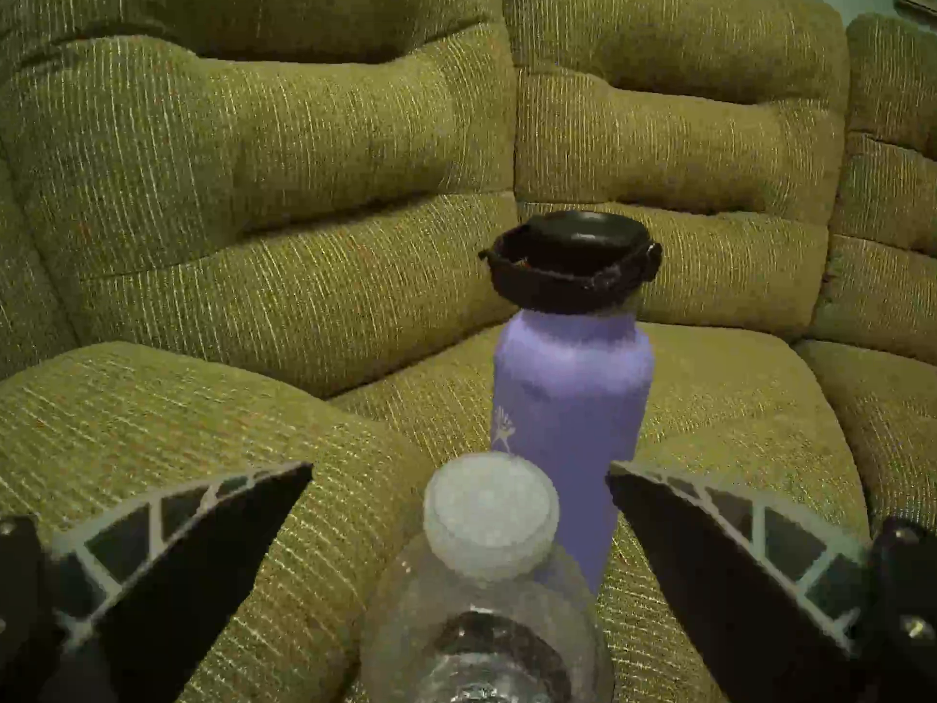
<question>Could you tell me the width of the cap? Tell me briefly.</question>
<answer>Around 2.7cm across.</answer>
